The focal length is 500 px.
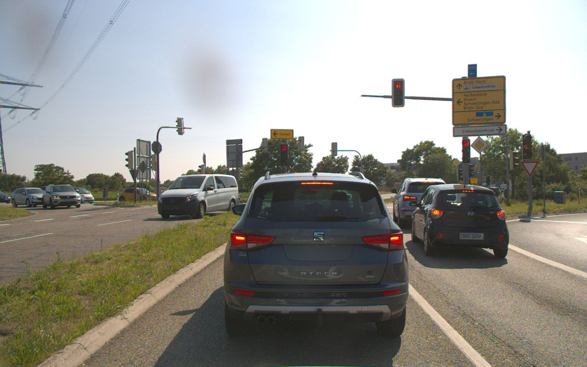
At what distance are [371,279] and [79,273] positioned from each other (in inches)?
193

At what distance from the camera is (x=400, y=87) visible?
82.9 feet

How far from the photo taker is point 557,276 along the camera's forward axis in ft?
27.3

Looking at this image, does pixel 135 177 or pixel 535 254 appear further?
pixel 135 177

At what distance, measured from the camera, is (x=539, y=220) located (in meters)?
19.6

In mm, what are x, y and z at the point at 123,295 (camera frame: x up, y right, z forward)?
(-1284, -2041, 6027)

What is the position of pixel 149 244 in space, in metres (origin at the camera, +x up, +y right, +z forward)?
(-1.17, -2.91, 10.15)

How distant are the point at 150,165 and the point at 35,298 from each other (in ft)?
103

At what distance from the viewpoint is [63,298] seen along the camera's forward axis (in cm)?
567

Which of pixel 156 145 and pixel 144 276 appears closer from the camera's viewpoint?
pixel 144 276

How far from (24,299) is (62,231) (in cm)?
1078

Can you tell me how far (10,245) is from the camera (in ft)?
39.3

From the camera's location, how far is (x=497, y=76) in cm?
2427

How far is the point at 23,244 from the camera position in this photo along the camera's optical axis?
12.1 meters

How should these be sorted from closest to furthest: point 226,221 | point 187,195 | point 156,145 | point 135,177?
1. point 226,221
2. point 187,195
3. point 135,177
4. point 156,145

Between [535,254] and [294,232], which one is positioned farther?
[535,254]

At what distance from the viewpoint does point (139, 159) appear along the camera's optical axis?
34.6 m

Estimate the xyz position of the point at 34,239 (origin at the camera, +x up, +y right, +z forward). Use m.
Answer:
(-1.40, -6.86, 13.33)

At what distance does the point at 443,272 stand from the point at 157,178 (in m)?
30.2

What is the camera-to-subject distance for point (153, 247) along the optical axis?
10096 mm

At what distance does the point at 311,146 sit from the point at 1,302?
67607mm

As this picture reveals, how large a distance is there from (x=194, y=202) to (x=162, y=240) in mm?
10120

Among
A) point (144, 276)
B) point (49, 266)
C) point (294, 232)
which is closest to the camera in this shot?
point (294, 232)
